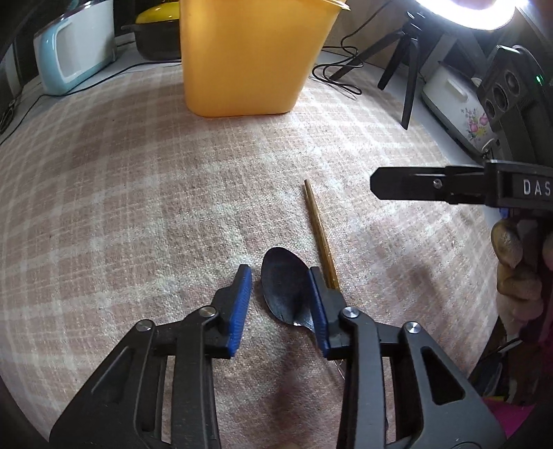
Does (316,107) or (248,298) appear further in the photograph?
(316,107)

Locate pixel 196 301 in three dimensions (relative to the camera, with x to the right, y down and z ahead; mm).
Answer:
(-47, 48, 110)

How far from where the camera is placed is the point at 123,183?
130mm

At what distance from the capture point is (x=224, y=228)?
13.5 cm

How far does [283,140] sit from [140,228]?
5.59 inches

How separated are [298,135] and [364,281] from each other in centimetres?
14.4

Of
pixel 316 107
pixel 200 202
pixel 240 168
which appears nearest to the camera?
pixel 200 202

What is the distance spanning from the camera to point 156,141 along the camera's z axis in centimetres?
15.5

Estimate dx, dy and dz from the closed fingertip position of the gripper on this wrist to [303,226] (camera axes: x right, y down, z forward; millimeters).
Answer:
(19, -29, 20)

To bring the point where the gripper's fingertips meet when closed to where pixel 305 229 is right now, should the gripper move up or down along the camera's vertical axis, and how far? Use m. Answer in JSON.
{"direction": "up", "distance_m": 0.027}

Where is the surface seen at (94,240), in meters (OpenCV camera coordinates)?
(-0.126, 0.015, 0.106)

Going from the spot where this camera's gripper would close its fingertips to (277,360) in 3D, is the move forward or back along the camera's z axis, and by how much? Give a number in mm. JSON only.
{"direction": "back", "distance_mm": 26}

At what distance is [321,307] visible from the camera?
0.080m

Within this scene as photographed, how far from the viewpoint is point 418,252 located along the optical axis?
0.545 feet

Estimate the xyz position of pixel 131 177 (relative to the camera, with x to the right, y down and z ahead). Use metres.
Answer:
(-0.112, -0.032, 0.134)

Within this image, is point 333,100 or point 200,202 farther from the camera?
point 333,100

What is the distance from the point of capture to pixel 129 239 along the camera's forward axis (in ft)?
0.377

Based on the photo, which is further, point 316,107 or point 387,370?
point 316,107

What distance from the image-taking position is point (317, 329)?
0.079 m

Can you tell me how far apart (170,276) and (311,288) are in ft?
0.268

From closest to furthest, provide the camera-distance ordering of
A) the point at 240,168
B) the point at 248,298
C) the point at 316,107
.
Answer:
1. the point at 248,298
2. the point at 240,168
3. the point at 316,107

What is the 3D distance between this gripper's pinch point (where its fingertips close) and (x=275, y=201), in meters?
0.053

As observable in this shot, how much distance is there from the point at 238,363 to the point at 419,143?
366 mm

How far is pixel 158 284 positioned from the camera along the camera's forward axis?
10.9 cm

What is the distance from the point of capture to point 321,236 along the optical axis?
0.483 ft

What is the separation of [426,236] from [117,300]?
0.265m

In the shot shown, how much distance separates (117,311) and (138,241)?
48mm
